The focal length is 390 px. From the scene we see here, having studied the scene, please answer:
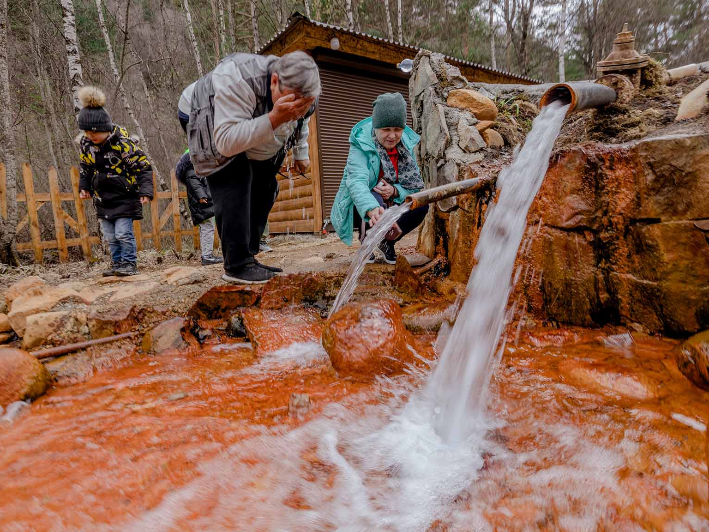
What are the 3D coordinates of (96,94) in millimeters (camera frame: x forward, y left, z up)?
(3957, 2654, 1759)

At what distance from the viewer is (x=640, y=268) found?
7.08 ft

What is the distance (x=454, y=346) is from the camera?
2191 millimetres

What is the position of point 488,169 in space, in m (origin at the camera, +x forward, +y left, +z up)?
(2.98, -0.99, 0.72)

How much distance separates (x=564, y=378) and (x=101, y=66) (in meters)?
18.4

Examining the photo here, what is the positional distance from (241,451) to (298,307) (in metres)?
1.57

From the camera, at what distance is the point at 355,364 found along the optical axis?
205cm

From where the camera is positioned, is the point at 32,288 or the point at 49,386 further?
the point at 32,288

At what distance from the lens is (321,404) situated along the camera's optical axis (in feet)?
5.92

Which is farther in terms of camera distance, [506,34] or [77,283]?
[506,34]

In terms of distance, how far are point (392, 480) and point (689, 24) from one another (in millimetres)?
20860

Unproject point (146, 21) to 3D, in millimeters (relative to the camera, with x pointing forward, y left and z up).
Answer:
(16978, 9149, 10708)

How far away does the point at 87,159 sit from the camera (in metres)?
4.25

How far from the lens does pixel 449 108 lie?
394 centimetres

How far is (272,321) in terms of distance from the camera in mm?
2741

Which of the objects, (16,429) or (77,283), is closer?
(16,429)

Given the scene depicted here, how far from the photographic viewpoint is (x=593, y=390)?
1.76 m

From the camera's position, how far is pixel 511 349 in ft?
7.39

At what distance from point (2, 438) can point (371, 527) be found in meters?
1.58

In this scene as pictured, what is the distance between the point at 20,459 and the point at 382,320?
1643mm

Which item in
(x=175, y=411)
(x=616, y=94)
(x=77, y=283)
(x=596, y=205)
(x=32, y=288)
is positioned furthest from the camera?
(x=77, y=283)

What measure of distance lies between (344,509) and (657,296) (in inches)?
75.8

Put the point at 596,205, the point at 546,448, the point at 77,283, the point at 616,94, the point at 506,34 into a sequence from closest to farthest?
1. the point at 546,448
2. the point at 596,205
3. the point at 616,94
4. the point at 77,283
5. the point at 506,34
